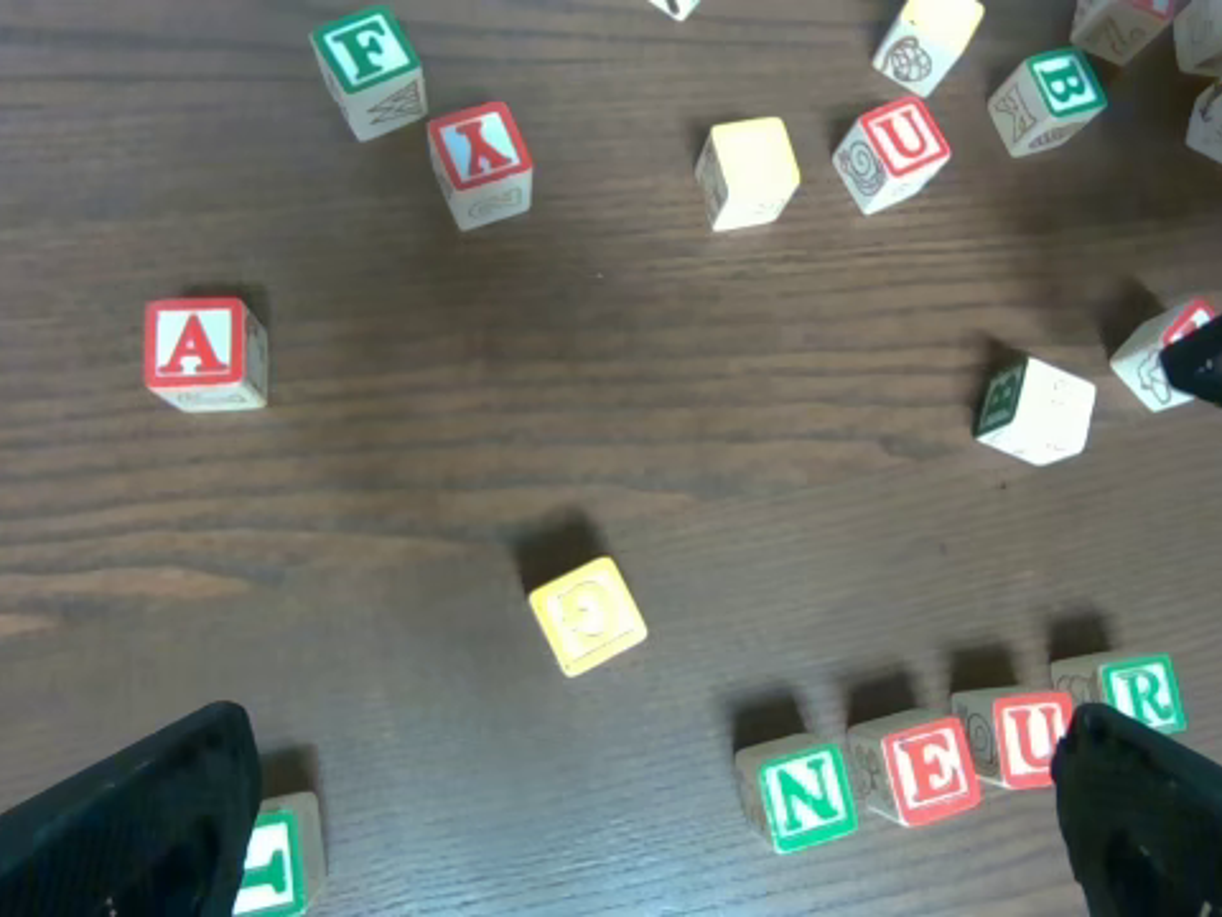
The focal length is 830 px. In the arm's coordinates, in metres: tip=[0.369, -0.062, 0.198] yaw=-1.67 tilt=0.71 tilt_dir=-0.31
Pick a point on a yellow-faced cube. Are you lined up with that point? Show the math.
Yellow-faced cube: pixel (589, 620)
Where the gripper would land if lowered straight down: (541, 689)
Gap right in the image ~ 0.013 m
Gap up in the image ~ 0.023 m
Image right, in the arm's axes = (cos(yaw), sin(yaw)) = (cos(-1.67), sin(-1.67)) = (-0.099, -0.995)
Image up, in the arm's axes = (-sin(yaw), cos(yaw)) = (0.995, -0.099)
Move = gap right * image right + gap up * image up = 0.013 * (-0.099, -0.995) + 0.023 * (0.995, -0.099) = (0.022, -0.015) m
Goal = tip + move = (0.369, -0.062) + (0.022, -0.015) = (0.391, -0.077) m
Length of the move = sqrt(0.022**2 + (-0.015)**2) = 0.027 m
Lined up (within 0.02 m)? 0.027 >= 0.02, so no
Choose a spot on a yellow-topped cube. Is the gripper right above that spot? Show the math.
Yellow-topped cube: pixel (749, 174)
Where the gripper would land if lowered straight down: (541, 689)
Gap right in the image ~ 0.069 m
Gap up in the image ~ 0.188 m
Image right, in the arm's axes = (cos(yaw), sin(yaw)) = (cos(-1.67), sin(-1.67)) = (-0.099, -0.995)
Image up, in the arm's axes = (-sin(yaw), cos(yaw)) = (0.995, -0.099)
Move = gap right * image right + gap up * image up = 0.069 * (-0.099, -0.995) + 0.188 * (0.995, -0.099) = (0.180, -0.087) m
Goal = tip + move = (0.369, -0.062) + (0.180, -0.087) = (0.549, -0.149) m
Length of the move = sqrt(0.180**2 + (-0.087)**2) = 0.200 m
Lined up (within 0.02 m)? 0.200 >= 0.02, so no
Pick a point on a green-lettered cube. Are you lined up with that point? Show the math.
Green-lettered cube: pixel (787, 767)
Where the gripper would land if lowered straight down: (541, 689)
Gap right in the image ~ 0.080 m
Gap up in the image ~ -0.023 m
Image right, in the arm's axes = (cos(yaw), sin(yaw)) = (cos(-1.67), sin(-1.67)) = (-0.099, -0.995)
Image up, in the arm's axes = (-sin(yaw), cos(yaw)) = (0.995, -0.099)
Move = gap right * image right + gap up * image up = 0.080 * (-0.099, -0.995) + (-0.023) * (0.995, -0.099) = (-0.031, -0.077) m
Goal = tip + move = (0.369, -0.062) + (-0.031, -0.077) = (0.338, -0.139) m
Length of the move = sqrt((-0.031)**2 + (-0.077)**2) = 0.083 m
Lined up (within 0.02 m)? 0.083 >= 0.02, so no
